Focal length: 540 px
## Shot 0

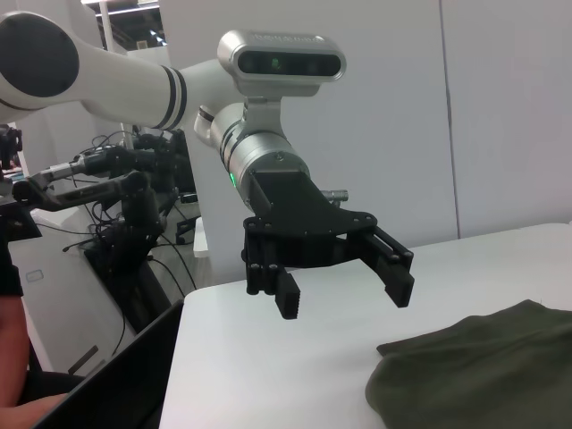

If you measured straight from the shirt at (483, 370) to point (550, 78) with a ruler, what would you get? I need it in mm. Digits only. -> 547
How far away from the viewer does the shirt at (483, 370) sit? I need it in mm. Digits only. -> 467
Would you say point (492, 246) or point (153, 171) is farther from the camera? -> point (153, 171)
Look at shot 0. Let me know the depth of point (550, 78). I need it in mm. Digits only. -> 829
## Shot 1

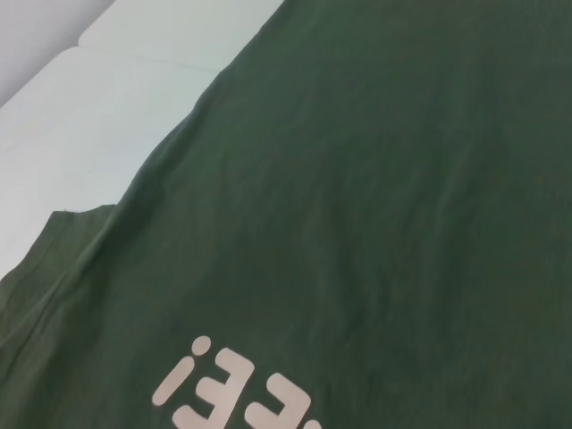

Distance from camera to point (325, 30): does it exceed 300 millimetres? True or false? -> True.
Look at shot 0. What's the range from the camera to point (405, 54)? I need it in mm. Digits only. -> 796
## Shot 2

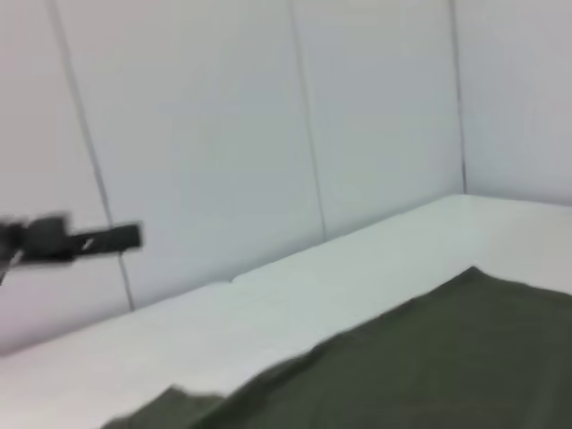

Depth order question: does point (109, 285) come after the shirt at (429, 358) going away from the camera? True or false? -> True.
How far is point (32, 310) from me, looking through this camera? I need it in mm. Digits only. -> 779
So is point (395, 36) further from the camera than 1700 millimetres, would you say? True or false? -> False.
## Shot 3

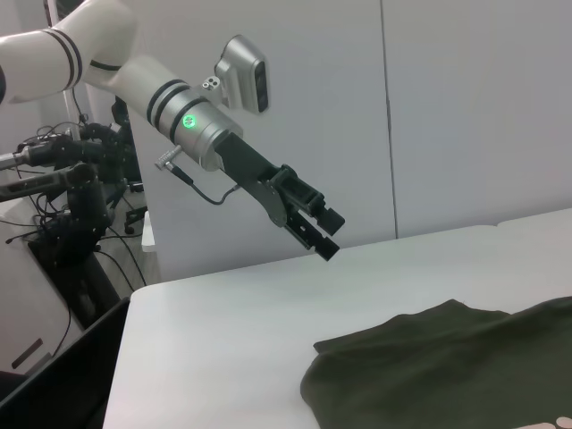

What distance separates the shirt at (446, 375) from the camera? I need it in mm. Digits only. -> 492
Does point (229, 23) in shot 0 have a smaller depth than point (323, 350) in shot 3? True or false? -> False.
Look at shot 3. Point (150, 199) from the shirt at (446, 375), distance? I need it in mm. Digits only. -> 513
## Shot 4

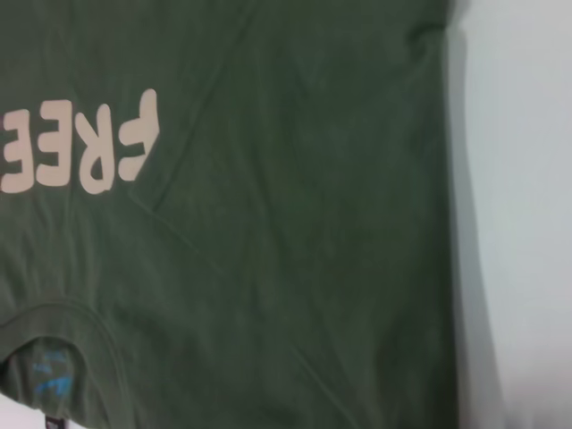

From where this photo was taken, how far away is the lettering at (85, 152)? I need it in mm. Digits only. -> 331
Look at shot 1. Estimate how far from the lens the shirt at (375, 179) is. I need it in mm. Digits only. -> 390
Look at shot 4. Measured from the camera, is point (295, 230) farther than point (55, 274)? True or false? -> False.
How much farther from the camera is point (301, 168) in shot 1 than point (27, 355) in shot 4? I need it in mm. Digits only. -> 73
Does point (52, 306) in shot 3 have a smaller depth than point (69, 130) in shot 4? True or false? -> False.
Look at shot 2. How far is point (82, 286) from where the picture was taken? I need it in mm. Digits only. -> 810
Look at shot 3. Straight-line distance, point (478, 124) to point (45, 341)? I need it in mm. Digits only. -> 1396
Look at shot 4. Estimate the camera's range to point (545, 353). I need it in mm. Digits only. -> 189
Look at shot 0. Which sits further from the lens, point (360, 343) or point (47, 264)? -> point (47, 264)
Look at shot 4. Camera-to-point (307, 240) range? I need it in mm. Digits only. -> 239
